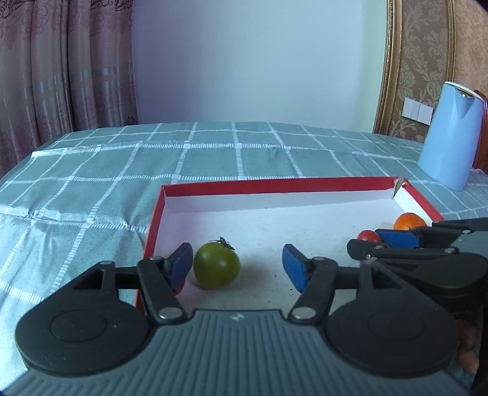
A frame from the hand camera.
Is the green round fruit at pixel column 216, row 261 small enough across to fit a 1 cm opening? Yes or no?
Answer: No.
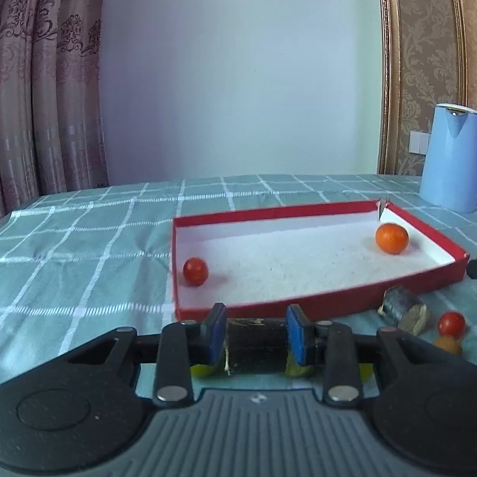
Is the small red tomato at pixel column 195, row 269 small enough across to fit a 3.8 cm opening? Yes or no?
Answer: Yes.
